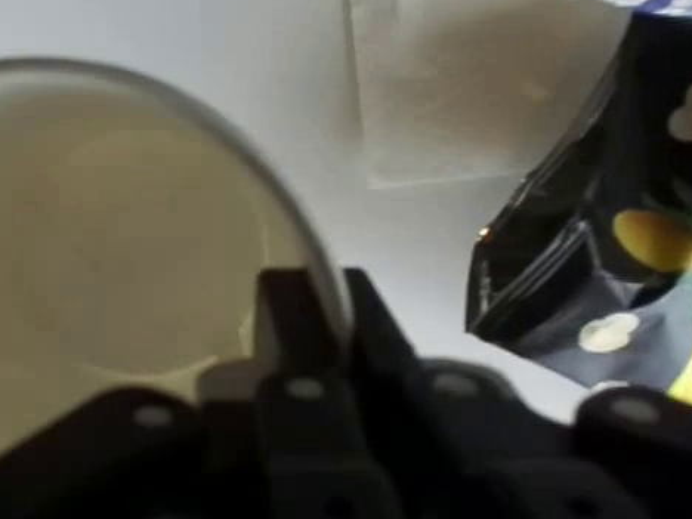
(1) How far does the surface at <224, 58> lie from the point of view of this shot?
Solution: Approximately 15.2 inches.
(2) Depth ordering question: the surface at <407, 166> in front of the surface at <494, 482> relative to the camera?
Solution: nope
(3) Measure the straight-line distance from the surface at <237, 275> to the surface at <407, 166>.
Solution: Approximately 8.5 inches.
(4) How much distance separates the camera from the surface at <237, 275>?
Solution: I'd say 7.5 inches.
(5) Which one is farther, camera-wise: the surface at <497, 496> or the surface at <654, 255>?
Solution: The surface at <654, 255> is deeper.
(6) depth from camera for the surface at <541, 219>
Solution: The surface at <541, 219> sits about 14.2 inches away.
